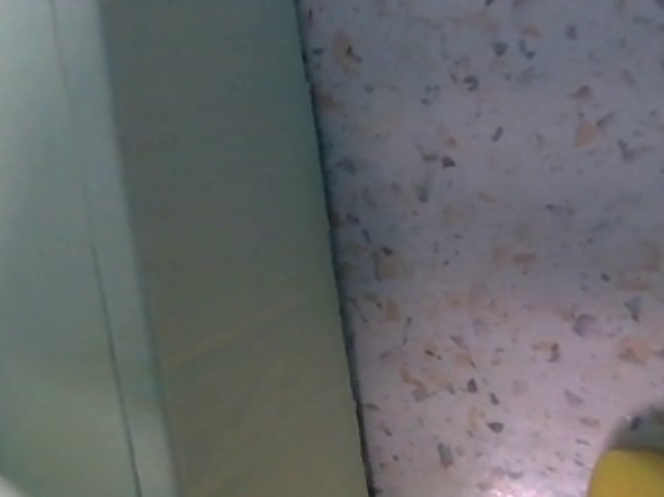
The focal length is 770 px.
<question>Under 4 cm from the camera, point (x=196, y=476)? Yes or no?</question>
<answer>No</answer>
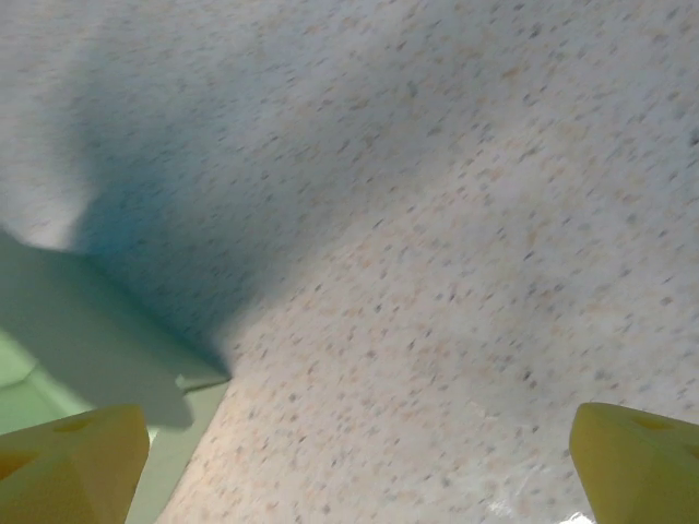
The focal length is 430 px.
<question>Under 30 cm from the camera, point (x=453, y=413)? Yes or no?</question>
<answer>Yes</answer>
